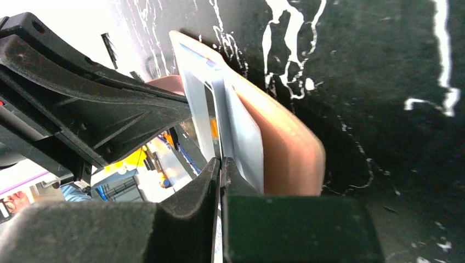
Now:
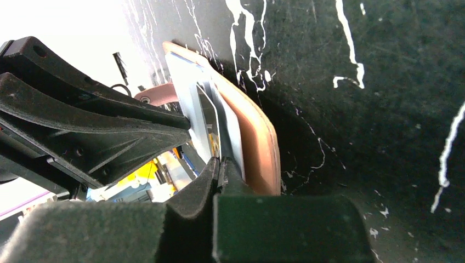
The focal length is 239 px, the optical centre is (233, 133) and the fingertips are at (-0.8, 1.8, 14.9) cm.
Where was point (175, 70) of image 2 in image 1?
[183, 64]
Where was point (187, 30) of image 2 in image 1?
[203, 20]
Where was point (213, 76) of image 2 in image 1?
[230, 77]
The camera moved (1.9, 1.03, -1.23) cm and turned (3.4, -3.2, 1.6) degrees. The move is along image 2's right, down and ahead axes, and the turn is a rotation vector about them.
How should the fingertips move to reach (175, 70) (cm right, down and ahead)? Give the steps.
In image 1: (183, 64)
Lens distortion: small
Without the rotation = (183, 64) rotated by (-3.4, 3.2, -1.6) degrees = (196, 81)
Disparity in x = 196 - 175 = 21 px
Pixels from centre = 196 - 233 = -37 px
Depth = (focal length * move right - pixels from centre * move ahead) / disparity = (239 * 1.9 - (-37) * (-1.23)) / 21 = (454.1 - 45.51) / 21 = 408.59 / 21 = 19.5 cm
Right of the camera = (x - centre x) * depth / focal length = (175 - 233) * 19.5 / 239 = -4.7 cm
Down from the camera = (y - centre y) * depth / focal length = (70 - 133) * 19.5 / 239 = -5.1 cm
Offset = (right, down, depth) - fingertips = (-4.7, -5.1, 19.5) - (-0.8, 1.8, 14.9) = (-3.9, -6.9, 4.6) cm
Would the fingertips close on that exact spot? no
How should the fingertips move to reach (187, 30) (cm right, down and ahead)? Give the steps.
In image 1: (203, 20)
Lens distortion: small
Without the rotation = (203, 20) rotated by (-3.4, 3.2, -1.6) degrees = (214, 38)
Disparity in x = 214 - 187 = 27 px
Pixels from centre = 214 - 233 = -19 px
Depth = (focal length * move right - pixels from centre * move ahead) / disparity = (239 * 1.9 - (-19) * (-1.23)) / 27 = (454.1 - 23.37) / 27 = 430.73 / 27 = 16.0 cm
Right of the camera = (x - centre x) * depth / focal length = (187 - 233) * 16.0 / 239 = -3.1 cm
Down from the camera = (y - centre y) * depth / focal length = (30 - 133) * 16.0 / 239 = -6.9 cm
Offset = (right, down, depth) - fingertips = (-3.1, -6.9, 16.0) - (-0.8, 1.8, 14.9) = (-2.3, -8.7, 1.1) cm
Would the fingertips close on that exact spot? no
